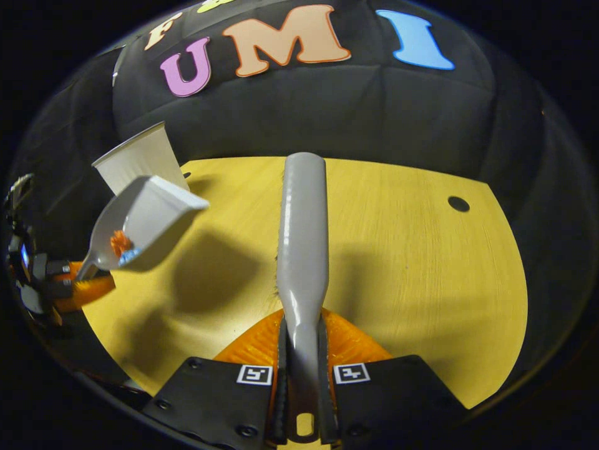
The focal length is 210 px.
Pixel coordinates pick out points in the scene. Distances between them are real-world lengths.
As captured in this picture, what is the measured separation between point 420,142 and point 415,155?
0.044m

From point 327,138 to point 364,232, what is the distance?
327mm

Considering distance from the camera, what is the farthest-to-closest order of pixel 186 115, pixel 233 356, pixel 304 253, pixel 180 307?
pixel 186 115, pixel 180 307, pixel 304 253, pixel 233 356

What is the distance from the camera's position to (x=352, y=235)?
0.312m

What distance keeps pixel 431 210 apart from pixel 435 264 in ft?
0.454

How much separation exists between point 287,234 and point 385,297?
7.26 inches

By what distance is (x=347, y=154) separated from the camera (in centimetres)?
51.1

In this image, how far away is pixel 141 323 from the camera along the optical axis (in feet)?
0.742

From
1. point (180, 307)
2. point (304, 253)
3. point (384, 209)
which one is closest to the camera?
point (304, 253)

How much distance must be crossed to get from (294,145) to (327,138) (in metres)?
0.096

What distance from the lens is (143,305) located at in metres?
0.252

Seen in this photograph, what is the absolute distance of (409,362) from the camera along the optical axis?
57 millimetres

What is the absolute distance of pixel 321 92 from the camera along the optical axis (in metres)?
0.406

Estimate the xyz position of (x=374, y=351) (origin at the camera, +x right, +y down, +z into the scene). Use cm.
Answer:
(3.8, 6.9, 7.8)

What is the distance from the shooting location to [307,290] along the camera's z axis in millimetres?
110

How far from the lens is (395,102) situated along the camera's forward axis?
1.196ft

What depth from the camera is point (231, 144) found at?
589 millimetres

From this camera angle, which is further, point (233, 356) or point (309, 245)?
point (309, 245)

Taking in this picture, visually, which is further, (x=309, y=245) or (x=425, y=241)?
(x=425, y=241)

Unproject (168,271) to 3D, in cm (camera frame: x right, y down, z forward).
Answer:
(-23.4, 8.8, 30.3)

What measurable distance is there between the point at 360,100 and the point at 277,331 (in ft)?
1.729

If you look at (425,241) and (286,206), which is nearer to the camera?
(286,206)

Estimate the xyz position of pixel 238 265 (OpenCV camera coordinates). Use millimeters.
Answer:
(-92, 68, 296)
